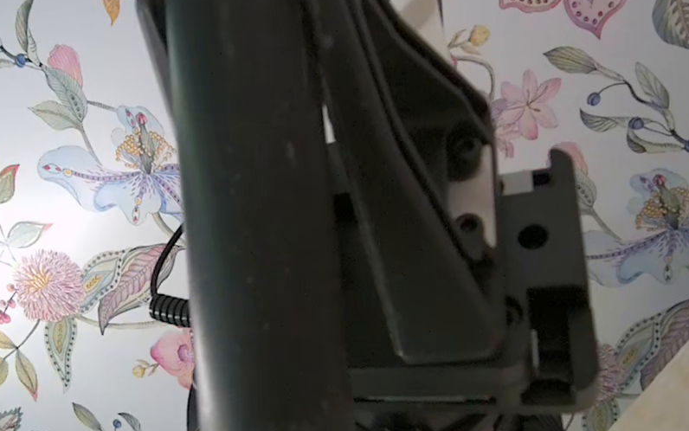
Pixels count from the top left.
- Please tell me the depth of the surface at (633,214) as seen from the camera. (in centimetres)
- The distance between the lens and the surface at (633,214) is 63.7 centimetres.
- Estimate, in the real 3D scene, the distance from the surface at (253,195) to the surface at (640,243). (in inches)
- Measured in 3D, the distance from the surface at (253,195) to the surface at (640,243) is 25.5 inches.
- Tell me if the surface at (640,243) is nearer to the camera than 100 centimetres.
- Yes
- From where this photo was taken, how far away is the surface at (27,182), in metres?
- The z-distance from the camera to the surface at (27,182) is 0.656 metres.
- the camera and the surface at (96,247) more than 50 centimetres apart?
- Yes
